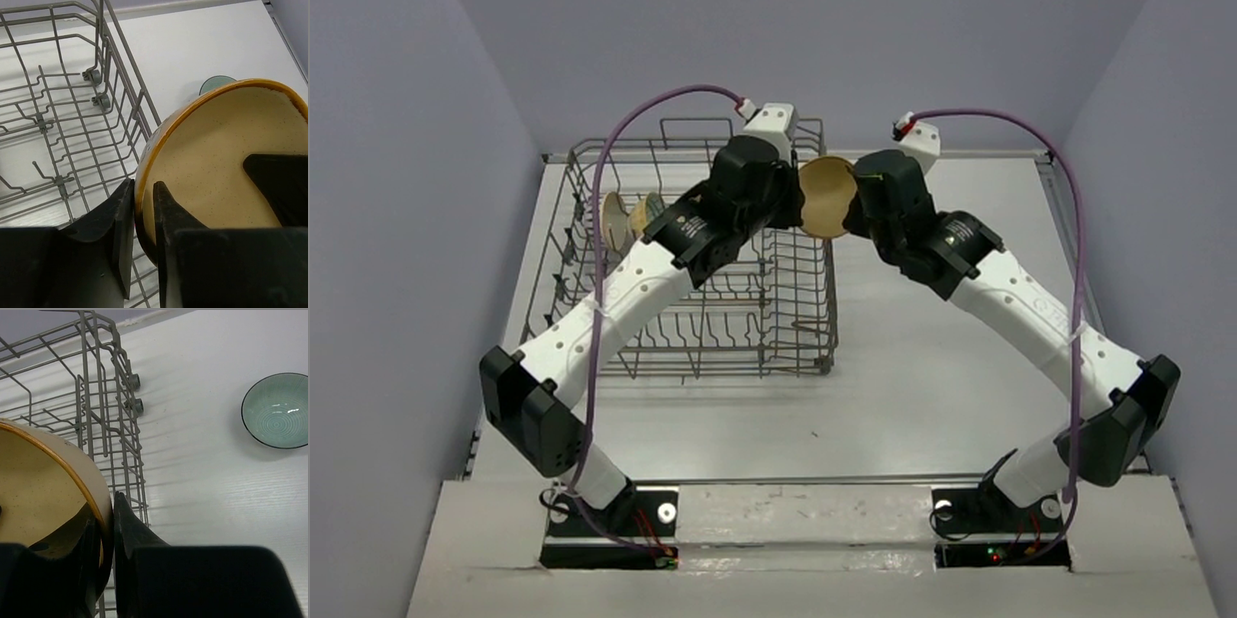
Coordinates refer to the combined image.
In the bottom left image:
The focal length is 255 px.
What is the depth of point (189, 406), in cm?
44.6
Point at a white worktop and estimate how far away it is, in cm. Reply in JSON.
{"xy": [199, 477], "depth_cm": 41.6}
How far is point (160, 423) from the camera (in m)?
0.456
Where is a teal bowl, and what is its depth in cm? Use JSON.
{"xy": [283, 410], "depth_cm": 37.2}
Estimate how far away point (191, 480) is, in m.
0.419
